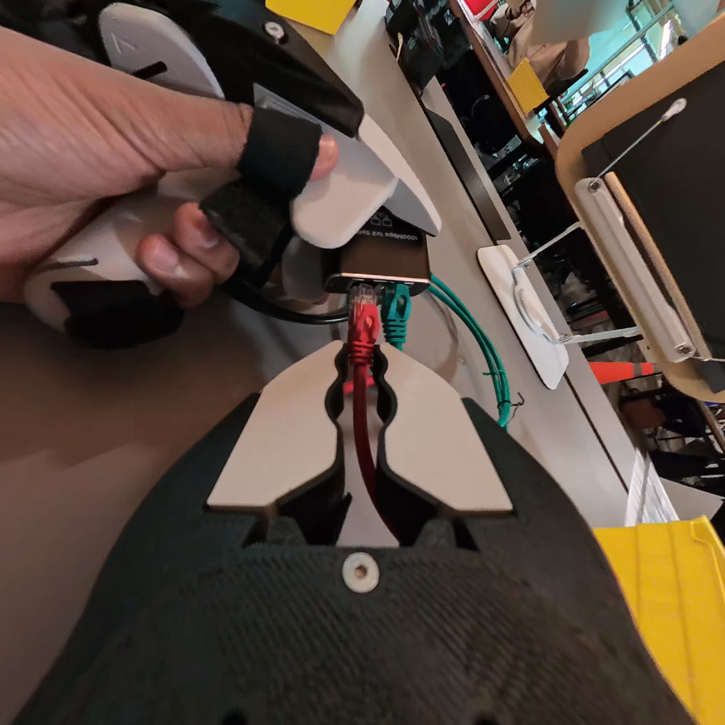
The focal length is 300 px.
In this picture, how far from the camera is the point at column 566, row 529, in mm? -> Maybe 61 mm.
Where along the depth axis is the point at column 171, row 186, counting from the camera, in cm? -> Estimated at 11.1 cm.
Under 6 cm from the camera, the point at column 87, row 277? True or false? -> False
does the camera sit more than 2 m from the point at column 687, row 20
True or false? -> True
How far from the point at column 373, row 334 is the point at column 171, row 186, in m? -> My estimate is 0.094 m.
